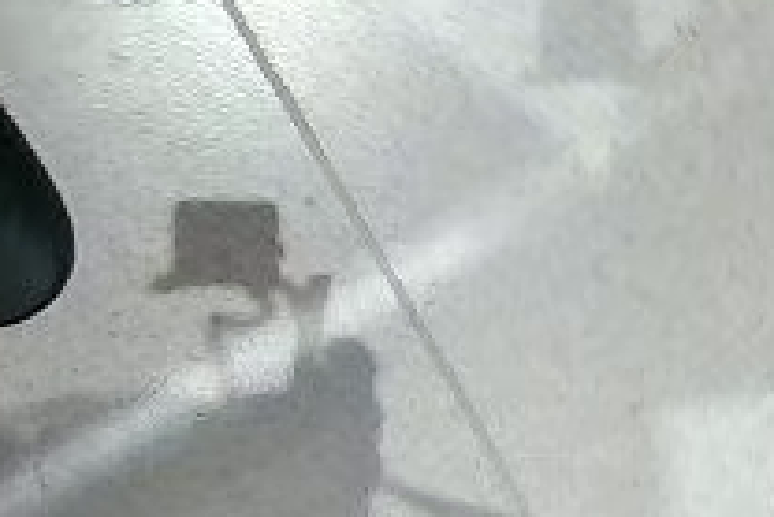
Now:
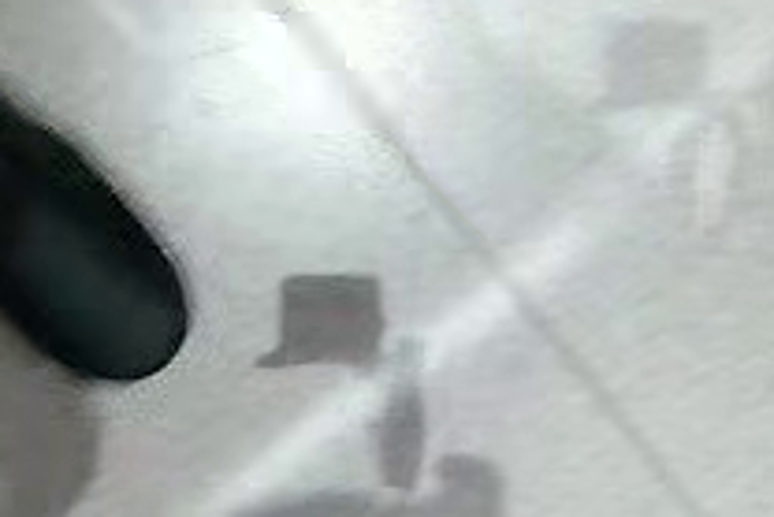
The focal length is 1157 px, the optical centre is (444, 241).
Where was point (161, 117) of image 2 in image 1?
[74, 59]
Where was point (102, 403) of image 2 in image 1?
out of view
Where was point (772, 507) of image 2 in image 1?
out of view
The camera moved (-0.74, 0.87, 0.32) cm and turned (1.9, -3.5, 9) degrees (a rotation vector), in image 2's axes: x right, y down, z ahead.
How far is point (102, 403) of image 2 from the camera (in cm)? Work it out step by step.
In image 1: out of view, so can't triangulate
Depth by eye ~ 26.9 cm
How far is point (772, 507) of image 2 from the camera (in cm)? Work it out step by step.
In image 1: out of view, so can't triangulate
Depth by eye ~ 27.4 cm
